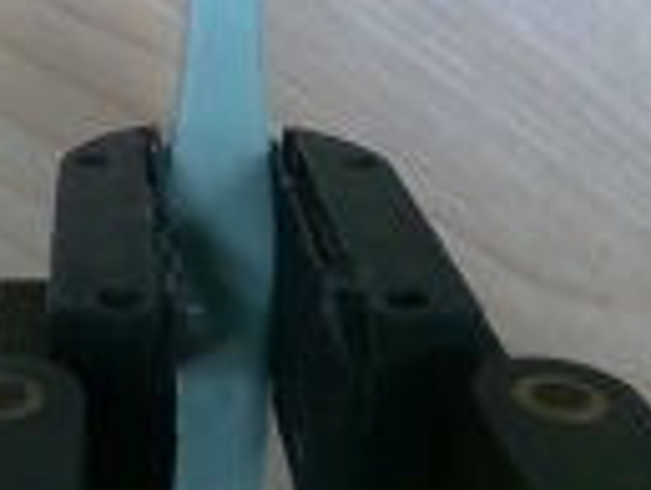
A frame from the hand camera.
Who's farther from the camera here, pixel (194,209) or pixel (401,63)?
pixel (401,63)

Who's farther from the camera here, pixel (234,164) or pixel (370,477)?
pixel (234,164)

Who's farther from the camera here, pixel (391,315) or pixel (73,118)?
pixel (73,118)

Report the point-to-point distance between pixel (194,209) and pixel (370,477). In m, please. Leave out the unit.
0.032

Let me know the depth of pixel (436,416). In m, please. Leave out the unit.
0.080

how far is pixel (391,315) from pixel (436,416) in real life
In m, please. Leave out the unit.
0.008

